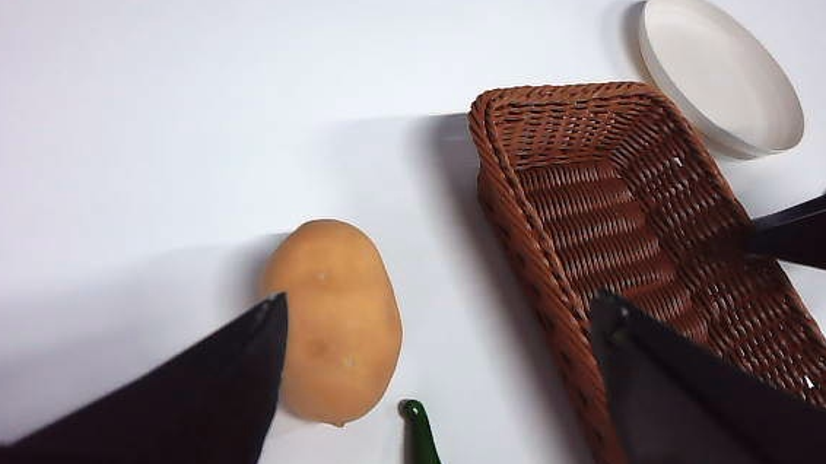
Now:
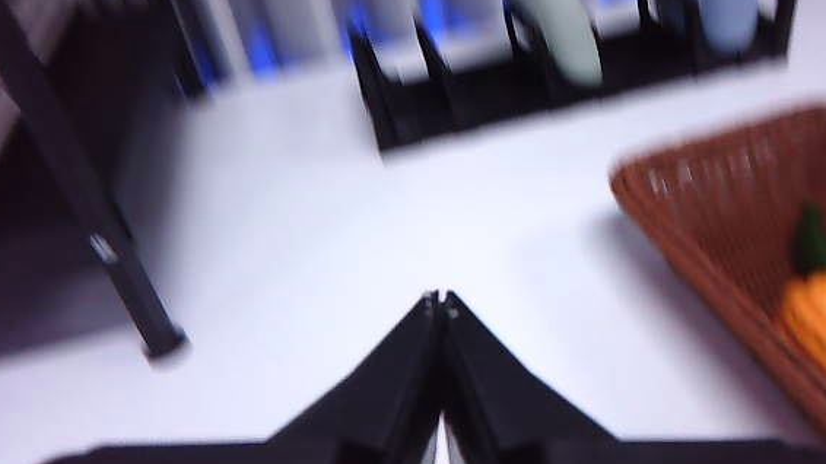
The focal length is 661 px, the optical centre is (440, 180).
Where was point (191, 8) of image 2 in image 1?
out of view
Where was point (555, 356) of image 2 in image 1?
hidden
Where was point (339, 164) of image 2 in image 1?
[382, 57]
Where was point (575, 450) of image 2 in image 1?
on the gripper
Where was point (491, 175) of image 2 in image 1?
hidden
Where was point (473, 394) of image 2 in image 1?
on the gripper
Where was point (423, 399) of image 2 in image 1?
on the gripper
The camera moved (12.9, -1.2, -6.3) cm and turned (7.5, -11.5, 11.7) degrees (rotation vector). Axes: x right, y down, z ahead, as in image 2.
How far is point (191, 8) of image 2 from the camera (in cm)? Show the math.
Same point in image 1: out of view, so can't triangulate
Depth by eye ≈ 67.4 cm
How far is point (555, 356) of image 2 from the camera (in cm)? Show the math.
Same point in image 1: hidden, so can't triangulate
Depth by eye ≈ 41.1 cm
